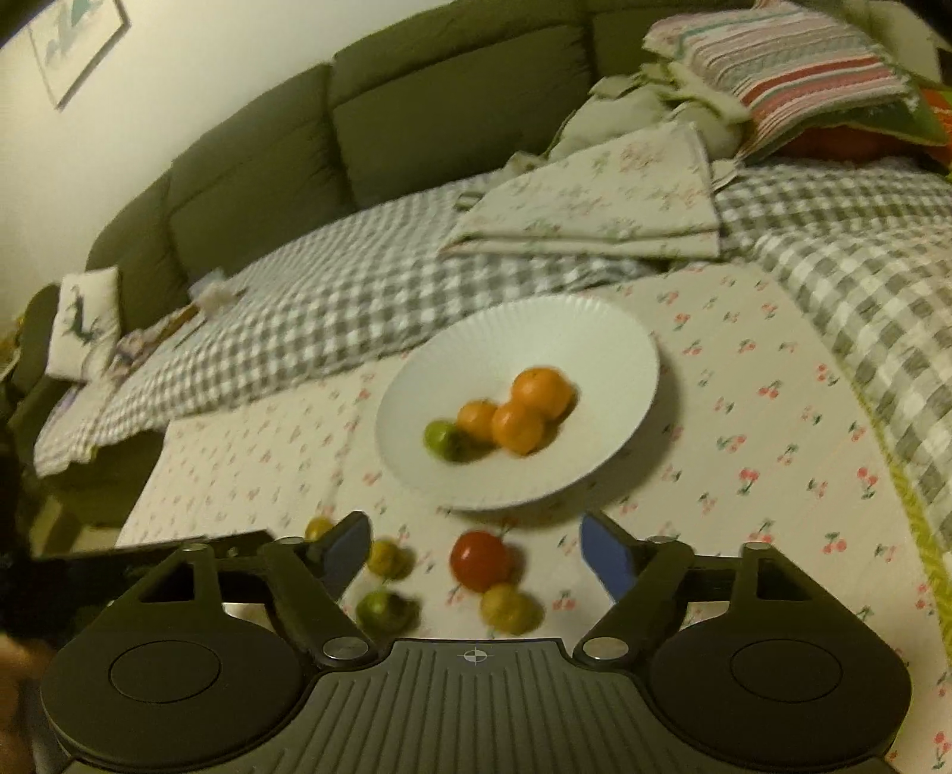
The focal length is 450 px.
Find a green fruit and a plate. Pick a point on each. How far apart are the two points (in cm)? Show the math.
Green fruit: at (444, 439), depth ~ 29.9 cm
Plate: at (606, 353), depth ~ 31.7 cm
Difference in the image plane ~ 13.3 cm
Depth difference = 31.7 - 29.9 = 1.8 cm
Distance = sqrt(difference in the image plane**2 + depth difference**2) = sqrt(13.3**2 + 1.8**2) = 13.4 cm
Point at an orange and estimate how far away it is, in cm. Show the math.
Pixel: (517, 425)
Opposite edges: (493, 416), (542, 439)
Apparent span = sqrt((542 - 493)**2 + (439 - 416)**2) = 54 px
Actual span ~ 3.6 cm
Distance = focal length * actual span / apparent span = 450 * 3.6 / 54 = 30.0 cm
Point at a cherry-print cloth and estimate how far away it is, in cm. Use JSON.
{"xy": [755, 442], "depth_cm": 23.4}
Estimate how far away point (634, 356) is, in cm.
29.1
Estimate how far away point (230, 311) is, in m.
0.68
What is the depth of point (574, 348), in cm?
34.3
